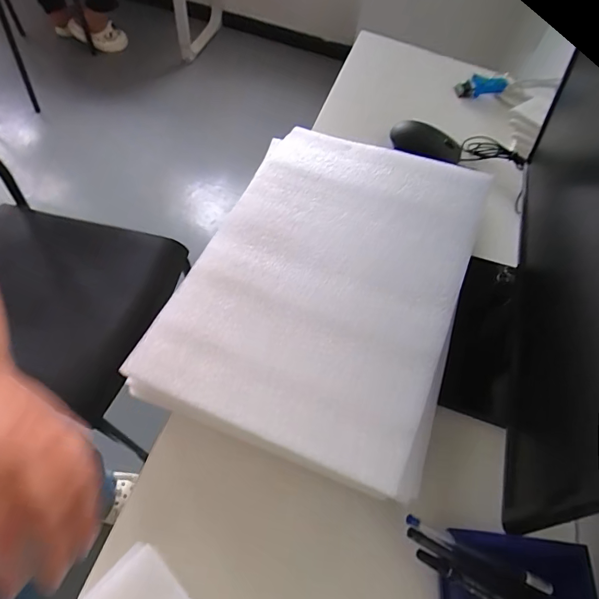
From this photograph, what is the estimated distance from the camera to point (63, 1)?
180.5 cm

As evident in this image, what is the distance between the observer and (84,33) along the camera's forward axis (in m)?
1.87

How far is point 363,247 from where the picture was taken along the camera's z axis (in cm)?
42.8

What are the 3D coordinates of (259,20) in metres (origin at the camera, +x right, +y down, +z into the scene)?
(-0.227, -1.564, 2.318)

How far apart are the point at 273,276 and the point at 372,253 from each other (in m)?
0.10

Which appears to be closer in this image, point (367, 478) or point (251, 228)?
point (367, 478)

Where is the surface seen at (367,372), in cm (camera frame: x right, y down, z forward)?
(5.8, 6.3, 35.3)

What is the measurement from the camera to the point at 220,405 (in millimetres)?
341

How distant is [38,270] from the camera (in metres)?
0.84

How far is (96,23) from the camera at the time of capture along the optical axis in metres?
1.84

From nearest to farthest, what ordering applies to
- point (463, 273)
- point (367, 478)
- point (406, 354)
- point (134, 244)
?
point (367, 478)
point (406, 354)
point (463, 273)
point (134, 244)

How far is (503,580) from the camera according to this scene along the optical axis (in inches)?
13.36

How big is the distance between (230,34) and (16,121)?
114.1 cm

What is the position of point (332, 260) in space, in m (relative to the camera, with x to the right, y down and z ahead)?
(0.033, -0.039, 0.419)

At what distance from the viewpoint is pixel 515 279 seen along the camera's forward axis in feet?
1.49

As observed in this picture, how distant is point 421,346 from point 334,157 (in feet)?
0.87

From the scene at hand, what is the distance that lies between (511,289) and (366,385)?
0.21m

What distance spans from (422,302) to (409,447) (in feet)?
0.45

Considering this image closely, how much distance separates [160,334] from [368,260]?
0.21 m

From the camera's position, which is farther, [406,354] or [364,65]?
[364,65]

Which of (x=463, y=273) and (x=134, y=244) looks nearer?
(x=463, y=273)

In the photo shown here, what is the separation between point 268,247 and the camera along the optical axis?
0.43m

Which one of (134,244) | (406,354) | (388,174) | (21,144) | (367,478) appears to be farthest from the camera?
(21,144)
